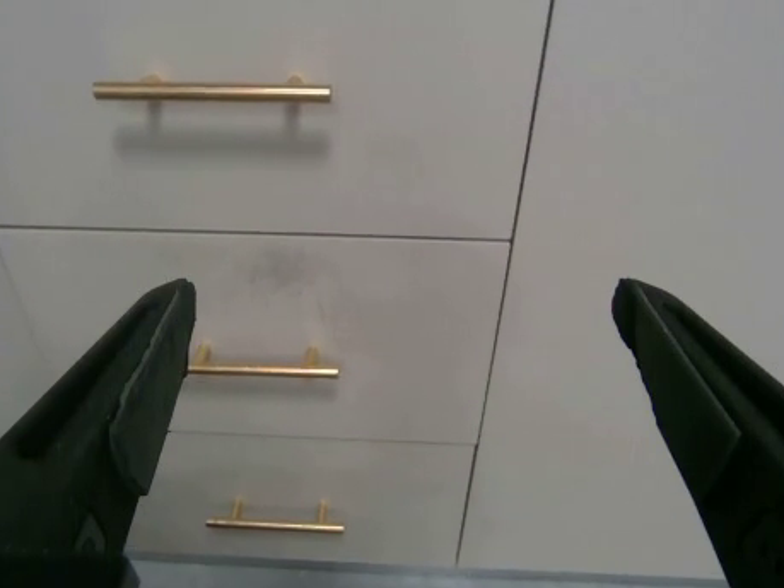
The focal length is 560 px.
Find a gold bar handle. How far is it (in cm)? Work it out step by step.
Position in the image: (154, 91)
Opposite edges: (93, 86), (330, 90)
Size in the image = sqrt((330 - 93)^2 + (90 - 86)^2) = 237 px
Actual size: about 14.9 cm
Distance from the camera = focal length * actual size / size in the image = 560 * 14.9 / 237 = 35.2 cm
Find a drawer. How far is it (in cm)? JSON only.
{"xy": [390, 161], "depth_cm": 39.3}
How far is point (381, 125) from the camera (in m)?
0.378
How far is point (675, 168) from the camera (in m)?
0.393
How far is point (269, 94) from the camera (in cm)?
35.2
